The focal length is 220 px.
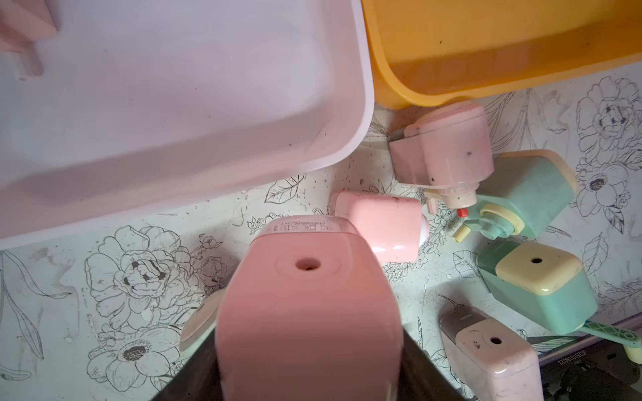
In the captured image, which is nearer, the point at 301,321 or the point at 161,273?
the point at 301,321

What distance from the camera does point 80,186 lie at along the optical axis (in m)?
0.218

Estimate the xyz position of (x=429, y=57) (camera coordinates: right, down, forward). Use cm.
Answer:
(13.1, -14.3, 24.7)

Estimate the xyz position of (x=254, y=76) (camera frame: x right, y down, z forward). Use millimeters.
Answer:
(-56, -113, 228)

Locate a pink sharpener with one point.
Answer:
(305,295)

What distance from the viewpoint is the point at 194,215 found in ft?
0.775

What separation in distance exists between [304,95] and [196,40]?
114mm

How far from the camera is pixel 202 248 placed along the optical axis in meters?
0.241

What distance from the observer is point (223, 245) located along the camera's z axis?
0.799ft

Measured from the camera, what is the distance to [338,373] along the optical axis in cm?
5.9

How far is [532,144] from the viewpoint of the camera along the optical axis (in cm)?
28.0

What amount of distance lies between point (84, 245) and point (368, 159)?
306mm

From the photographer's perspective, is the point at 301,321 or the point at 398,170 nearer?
the point at 301,321

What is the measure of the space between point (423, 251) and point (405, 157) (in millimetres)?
121

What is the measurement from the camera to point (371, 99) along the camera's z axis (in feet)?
0.555

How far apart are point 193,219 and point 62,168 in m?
0.126

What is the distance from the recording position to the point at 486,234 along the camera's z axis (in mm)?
218

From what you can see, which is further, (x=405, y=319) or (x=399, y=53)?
(x=405, y=319)
